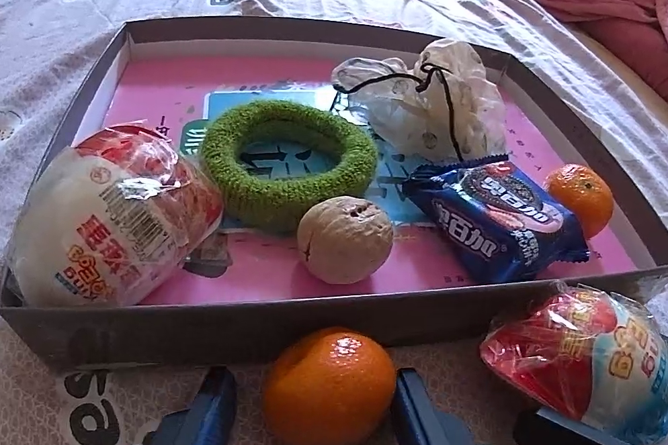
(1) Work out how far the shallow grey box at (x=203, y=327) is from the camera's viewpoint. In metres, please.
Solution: Approx. 0.111 metres
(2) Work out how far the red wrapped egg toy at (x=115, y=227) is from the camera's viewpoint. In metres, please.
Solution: Approx. 0.101 metres
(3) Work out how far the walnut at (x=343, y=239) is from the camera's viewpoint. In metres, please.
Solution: Approx. 0.134 metres
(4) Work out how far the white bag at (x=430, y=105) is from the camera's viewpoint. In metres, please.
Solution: Approx. 0.187 metres
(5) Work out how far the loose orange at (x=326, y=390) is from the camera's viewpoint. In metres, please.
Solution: Approx. 0.101 metres
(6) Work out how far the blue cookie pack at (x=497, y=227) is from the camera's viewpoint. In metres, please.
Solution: Approx. 0.145 metres
